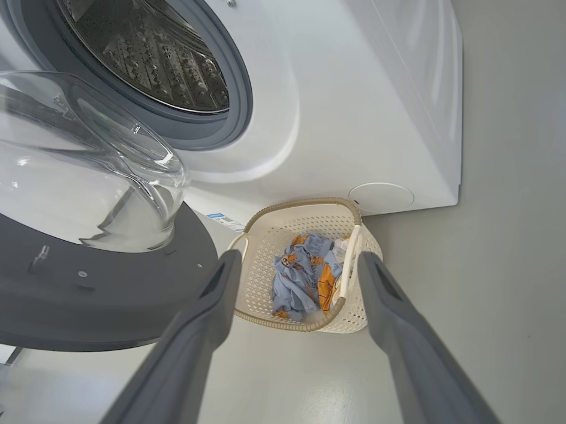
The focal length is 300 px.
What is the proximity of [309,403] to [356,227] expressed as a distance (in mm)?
314

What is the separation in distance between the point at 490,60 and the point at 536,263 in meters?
0.430

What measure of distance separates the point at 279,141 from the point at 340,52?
0.184 metres

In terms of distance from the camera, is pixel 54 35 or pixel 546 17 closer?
pixel 54 35

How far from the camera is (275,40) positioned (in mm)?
281

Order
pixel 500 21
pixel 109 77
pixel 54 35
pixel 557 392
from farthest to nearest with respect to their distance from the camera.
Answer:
pixel 500 21
pixel 109 77
pixel 54 35
pixel 557 392

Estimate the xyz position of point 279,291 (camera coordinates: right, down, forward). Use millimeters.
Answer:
(-7, 149, 560)

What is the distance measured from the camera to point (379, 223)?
0.568 metres

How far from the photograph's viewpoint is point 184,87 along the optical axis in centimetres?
54.3

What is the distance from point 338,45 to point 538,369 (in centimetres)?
42.1

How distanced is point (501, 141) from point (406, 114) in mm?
284

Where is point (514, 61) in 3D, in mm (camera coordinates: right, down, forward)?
(440, -286, 538)

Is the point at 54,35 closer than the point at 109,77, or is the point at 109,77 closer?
the point at 54,35

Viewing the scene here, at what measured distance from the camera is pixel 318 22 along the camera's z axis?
9.88 inches

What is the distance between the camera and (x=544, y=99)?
47.1 centimetres

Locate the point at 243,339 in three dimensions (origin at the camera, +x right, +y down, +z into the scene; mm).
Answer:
(-88, 285, 669)

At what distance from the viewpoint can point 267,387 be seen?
22.30 inches

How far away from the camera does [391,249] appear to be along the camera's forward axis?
20.91 inches

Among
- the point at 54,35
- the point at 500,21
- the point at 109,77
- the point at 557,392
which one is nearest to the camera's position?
the point at 557,392

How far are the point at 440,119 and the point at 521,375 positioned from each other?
34.6 centimetres

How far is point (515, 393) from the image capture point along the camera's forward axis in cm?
33.2

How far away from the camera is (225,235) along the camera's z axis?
926 mm

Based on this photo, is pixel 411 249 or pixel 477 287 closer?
pixel 477 287
